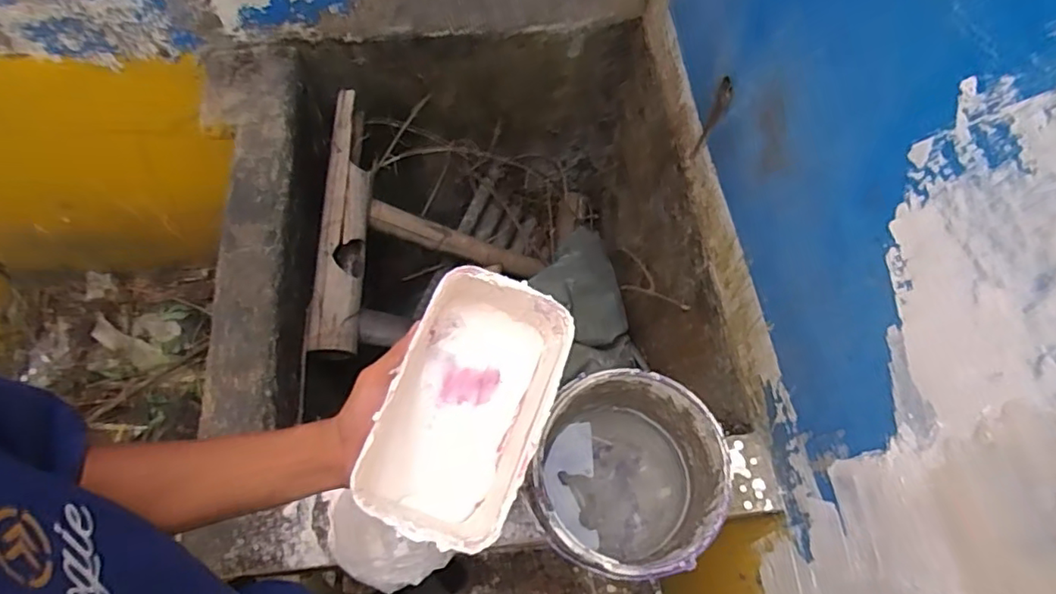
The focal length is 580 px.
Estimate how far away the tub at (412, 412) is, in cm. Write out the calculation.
Endpoints: (520, 282), (409, 539)
Physical size ≈ 21.7 cm
Size in pixels = sqrt((520 - 409)^2 + (539 - 282)^2) = 280 px
Distance from the camera = focal length * physical size / size in pixels = 580 * 21.7 / 280 = 45.0 cm
